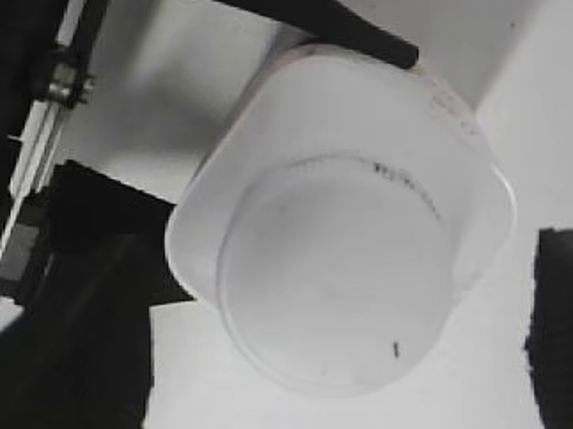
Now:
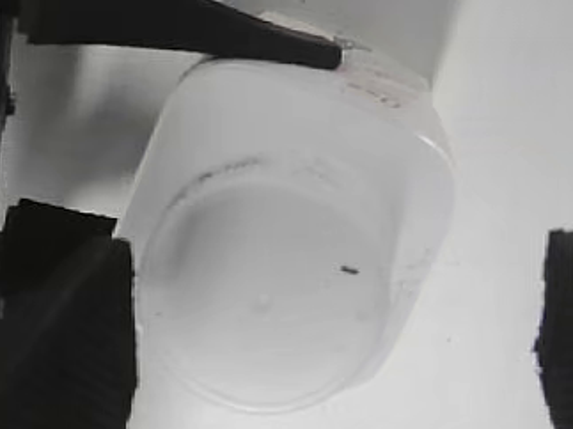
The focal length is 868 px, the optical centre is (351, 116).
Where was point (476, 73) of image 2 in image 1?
[521, 106]
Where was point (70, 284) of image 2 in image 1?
on the gripper
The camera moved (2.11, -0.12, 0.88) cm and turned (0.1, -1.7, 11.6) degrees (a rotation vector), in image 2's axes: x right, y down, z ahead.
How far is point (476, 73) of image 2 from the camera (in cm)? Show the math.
Same point in image 1: (521, 106)
Lens distortion: small
Without the rotation = (521, 106) rotated by (-0.1, 1.7, -11.6) degrees = (542, 71)
Disparity in x = 542 - 476 = 66 px
Pixels from centre = 542 - 351 = 191 px
Depth = (focal length × move right - pixels from centre × move ahead) / disparity = (868 × 2.11 - 191 × 0.88) / 66 = (1831.48 - 168.08) / 66 = 1663.4 / 66 = 25.2 cm
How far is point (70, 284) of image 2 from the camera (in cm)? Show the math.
Same point in image 1: it moves with the camera, so can't triangulate
Depth by eye ≈ 10.0 cm
